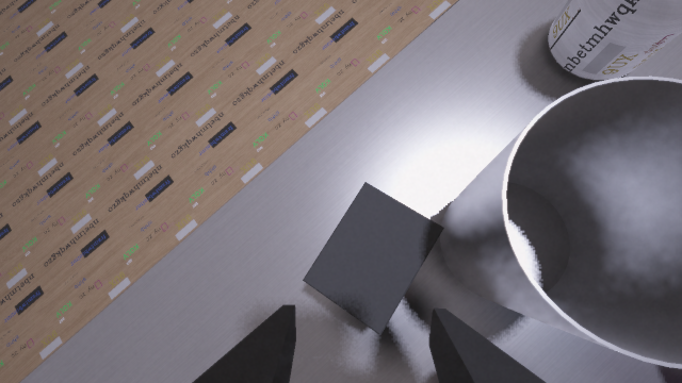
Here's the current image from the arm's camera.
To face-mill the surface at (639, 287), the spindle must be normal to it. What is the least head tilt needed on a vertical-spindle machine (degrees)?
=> ~89°
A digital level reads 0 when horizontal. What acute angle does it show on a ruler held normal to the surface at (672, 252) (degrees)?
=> ~0°
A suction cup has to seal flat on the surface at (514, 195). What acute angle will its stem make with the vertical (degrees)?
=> ~0°
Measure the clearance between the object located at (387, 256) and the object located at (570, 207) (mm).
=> ~6 mm
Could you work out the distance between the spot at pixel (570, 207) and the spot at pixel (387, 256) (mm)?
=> ~125 mm
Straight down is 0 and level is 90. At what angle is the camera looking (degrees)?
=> ~15°
